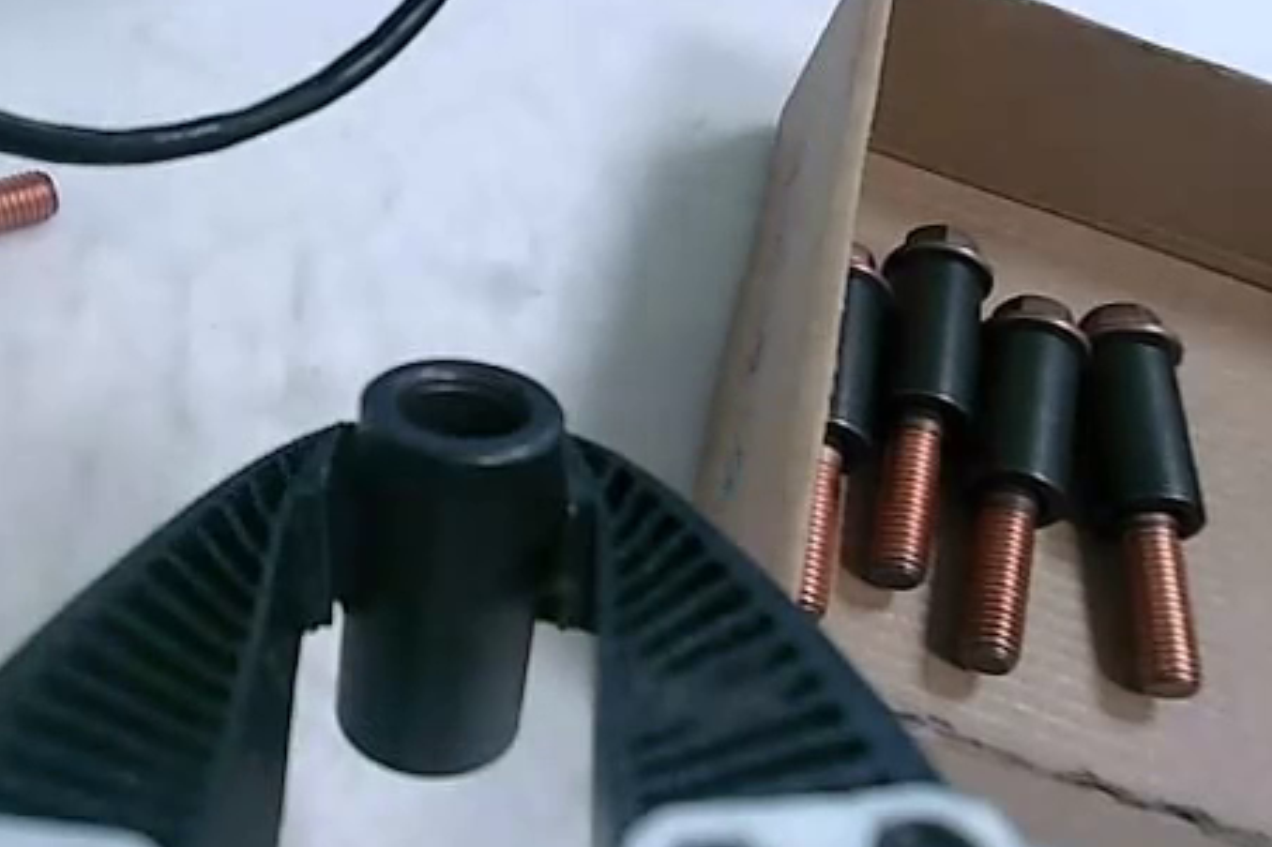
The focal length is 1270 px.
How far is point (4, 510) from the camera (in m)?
0.196
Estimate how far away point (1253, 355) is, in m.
0.270
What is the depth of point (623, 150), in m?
0.273
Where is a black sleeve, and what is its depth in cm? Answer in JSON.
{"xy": [446, 586], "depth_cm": 12.2}
